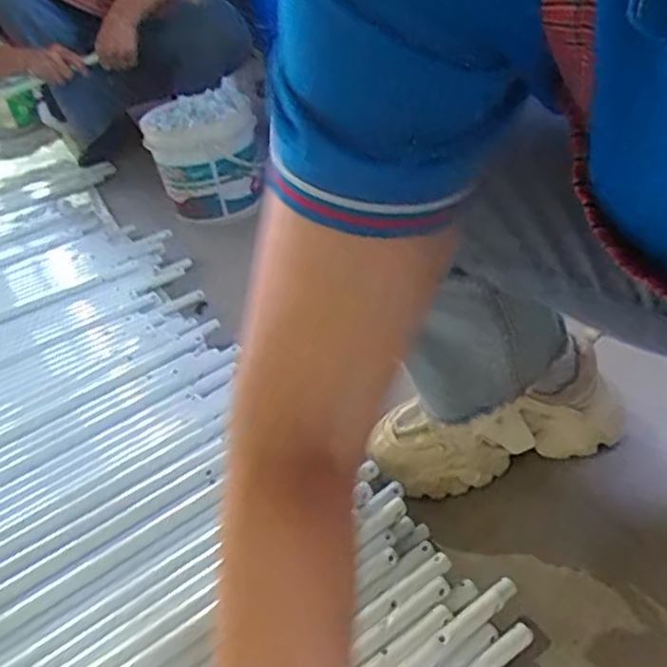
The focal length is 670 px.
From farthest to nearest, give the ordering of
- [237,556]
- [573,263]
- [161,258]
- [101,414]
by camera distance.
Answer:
[161,258] > [101,414] > [573,263] > [237,556]

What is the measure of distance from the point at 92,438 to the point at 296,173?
61.5 cm

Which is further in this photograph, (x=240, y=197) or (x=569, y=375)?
(x=240, y=197)

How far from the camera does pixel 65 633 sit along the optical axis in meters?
0.554

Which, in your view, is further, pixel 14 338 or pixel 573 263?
pixel 14 338

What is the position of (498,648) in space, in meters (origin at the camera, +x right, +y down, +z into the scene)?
(0.125, 0.239, 0.511)

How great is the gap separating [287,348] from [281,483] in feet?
0.190

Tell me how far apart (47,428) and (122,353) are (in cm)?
16.0

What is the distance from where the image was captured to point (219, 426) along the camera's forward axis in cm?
74.7

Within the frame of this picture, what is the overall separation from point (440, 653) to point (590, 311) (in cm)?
28.1

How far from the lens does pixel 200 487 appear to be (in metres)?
0.676

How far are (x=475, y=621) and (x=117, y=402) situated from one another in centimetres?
51.1

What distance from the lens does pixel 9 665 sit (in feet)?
1.781

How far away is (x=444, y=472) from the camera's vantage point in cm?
66.2

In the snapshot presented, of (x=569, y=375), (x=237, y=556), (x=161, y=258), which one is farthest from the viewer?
(x=161, y=258)

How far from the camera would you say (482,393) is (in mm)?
568

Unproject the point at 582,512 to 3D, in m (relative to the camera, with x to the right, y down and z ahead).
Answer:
(0.245, 0.176, 0.663)

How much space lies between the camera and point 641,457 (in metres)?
0.678

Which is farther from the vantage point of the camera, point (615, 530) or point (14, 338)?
point (14, 338)

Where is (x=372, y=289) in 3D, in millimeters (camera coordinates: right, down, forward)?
(16, -18, 273)

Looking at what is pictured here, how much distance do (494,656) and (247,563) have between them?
12.07 inches

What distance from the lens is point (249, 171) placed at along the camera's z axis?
4.520 feet

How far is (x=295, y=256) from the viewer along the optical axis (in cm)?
29.0
